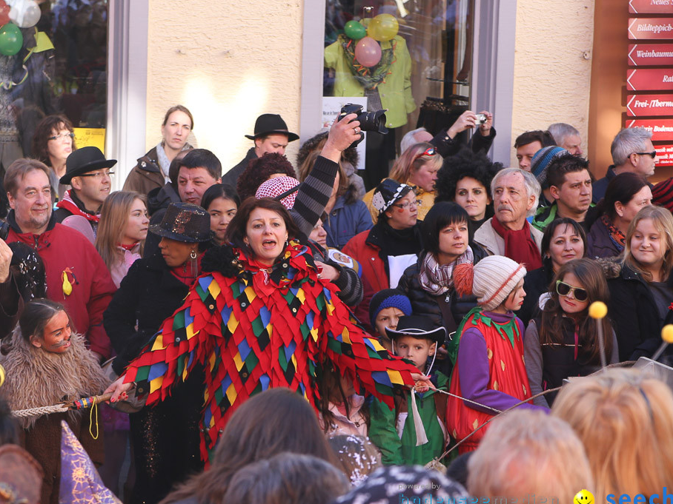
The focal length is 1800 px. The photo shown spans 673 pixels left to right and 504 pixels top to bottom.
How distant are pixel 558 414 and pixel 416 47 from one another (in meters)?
10.7

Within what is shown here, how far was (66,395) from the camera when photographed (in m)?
8.04

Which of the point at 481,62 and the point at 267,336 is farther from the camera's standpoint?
the point at 481,62

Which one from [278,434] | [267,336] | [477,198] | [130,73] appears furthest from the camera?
[130,73]

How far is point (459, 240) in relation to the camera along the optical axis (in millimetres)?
9591

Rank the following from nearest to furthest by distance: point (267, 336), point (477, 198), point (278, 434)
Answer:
point (278, 434)
point (267, 336)
point (477, 198)

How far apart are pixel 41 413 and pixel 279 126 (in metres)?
5.54

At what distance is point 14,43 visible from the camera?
1374 centimetres

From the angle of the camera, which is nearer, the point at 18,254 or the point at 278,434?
the point at 278,434

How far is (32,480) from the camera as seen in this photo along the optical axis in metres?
3.71

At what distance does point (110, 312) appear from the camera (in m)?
9.04

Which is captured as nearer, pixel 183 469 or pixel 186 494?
pixel 186 494

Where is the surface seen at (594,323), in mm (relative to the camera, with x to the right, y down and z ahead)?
(1266, 352, 8822)

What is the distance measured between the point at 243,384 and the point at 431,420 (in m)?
1.28

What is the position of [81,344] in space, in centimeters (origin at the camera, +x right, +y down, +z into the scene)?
(-120, 44, 851)

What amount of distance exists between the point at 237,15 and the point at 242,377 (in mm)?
6582

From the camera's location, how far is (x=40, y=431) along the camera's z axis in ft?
26.5

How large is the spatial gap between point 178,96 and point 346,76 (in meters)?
1.71

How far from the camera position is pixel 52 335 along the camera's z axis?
8162 mm

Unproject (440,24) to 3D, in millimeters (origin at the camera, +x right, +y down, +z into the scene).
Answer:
(885, -1934, 15310)

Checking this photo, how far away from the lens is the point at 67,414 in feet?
27.2

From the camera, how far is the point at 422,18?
599 inches

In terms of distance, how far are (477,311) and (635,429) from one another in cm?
417
